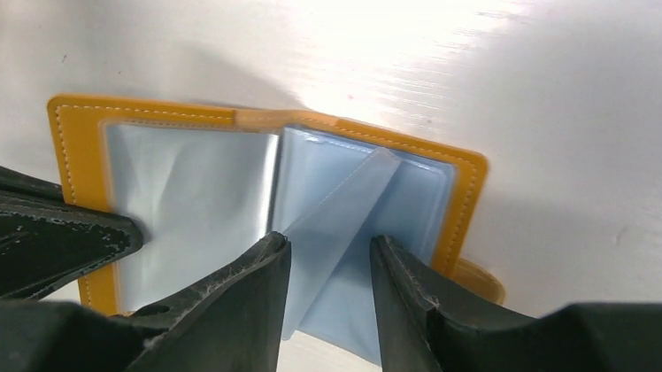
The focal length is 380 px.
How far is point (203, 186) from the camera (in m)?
0.154
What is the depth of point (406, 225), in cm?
14.8
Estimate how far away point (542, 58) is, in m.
0.120
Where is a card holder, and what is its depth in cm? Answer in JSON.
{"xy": [219, 175], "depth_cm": 15.3}
